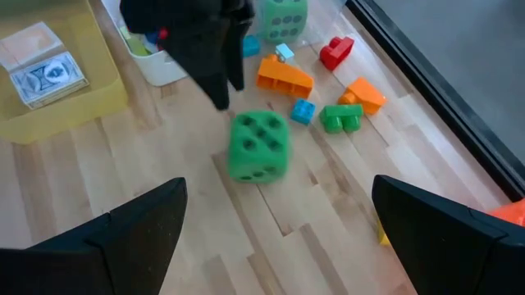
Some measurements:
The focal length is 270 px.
Is the robot's tool lined up with the light blue block at pixel column 285, row 53, allowing 0.03 meters of error?
[A] Yes
[B] No
B
You're trying to reach the die at pixel column 259, row 146. Move left or right?
[A] right
[B] left
B
How far does the hand have to reach forward to get level with the light blue block at pixel column 285, row 53?
[A] 0.11 meters
[B] 0.40 meters
[C] 0.21 meters
[D] 0.06 meters
B
Say the depth of the die at pixel column 259, row 146.
[A] 0.71 meters
[B] 0.33 meters
[C] 1.52 meters
[D] 3.25 meters
B
